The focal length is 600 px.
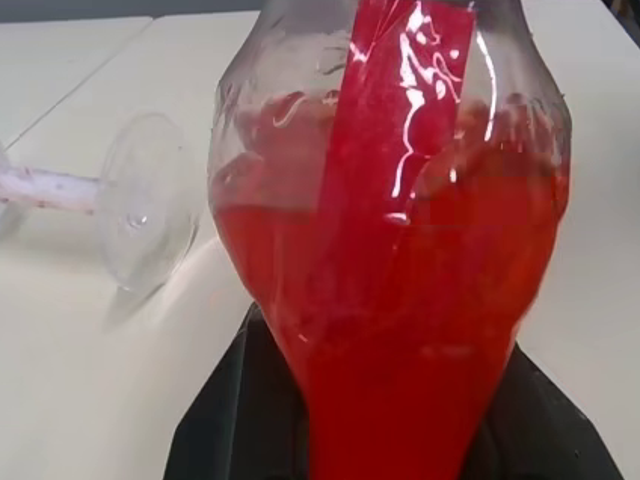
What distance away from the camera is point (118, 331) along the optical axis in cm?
22.8

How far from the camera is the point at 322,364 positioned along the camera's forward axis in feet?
0.200

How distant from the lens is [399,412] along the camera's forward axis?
6.1 centimetres

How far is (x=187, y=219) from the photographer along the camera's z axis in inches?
10.38

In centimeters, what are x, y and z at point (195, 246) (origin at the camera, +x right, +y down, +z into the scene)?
(-5.5, 0.2, 26.3)

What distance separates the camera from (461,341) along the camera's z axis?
0.060 metres

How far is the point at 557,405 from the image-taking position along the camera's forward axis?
0.064m

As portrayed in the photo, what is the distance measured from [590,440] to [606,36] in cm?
41.9

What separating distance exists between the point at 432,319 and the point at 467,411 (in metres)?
0.011

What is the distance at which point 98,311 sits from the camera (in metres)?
0.238

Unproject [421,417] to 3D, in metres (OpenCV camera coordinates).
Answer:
(0.011, 0.018, 0.061)

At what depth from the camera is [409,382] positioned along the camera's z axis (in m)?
0.060

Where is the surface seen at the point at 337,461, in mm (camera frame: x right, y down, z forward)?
(2, 24, 64)

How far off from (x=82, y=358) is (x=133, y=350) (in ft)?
0.064

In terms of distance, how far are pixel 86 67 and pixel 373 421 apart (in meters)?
0.488

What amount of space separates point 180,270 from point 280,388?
196 millimetres

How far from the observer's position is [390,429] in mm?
62
